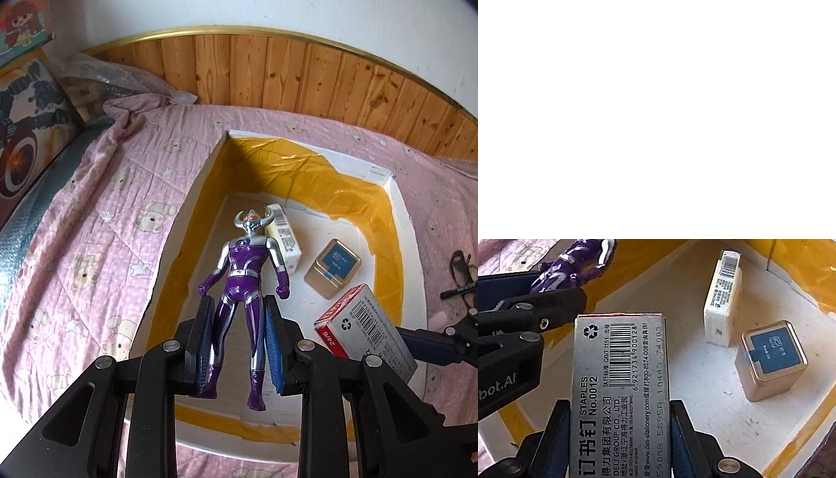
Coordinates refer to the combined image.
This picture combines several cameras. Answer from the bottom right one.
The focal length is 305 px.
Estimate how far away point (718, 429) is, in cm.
24.6
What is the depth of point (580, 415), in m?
0.11
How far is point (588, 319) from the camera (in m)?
0.13
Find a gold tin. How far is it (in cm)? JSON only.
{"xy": [772, 363], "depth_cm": 21.4}
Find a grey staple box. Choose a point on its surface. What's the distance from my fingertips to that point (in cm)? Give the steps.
Where the fingertips would meet: at (621, 413), depth ≈ 12.9 cm
Grey staple box: at (619, 400), depth ≈ 11.1 cm
Forward = object depth − fingertip depth = 11.1 − 12.9 = -1.8 cm
Right of the fingertips ≈ -0.1 cm
Down from the fingertips ≈ -1.0 cm
Distance = √(forward² + right² + down²) = √((-1.8)² + (-0.1)² + (-1.0)²) = 2.1 cm
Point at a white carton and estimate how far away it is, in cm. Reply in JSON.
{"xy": [723, 306], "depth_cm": 24.5}
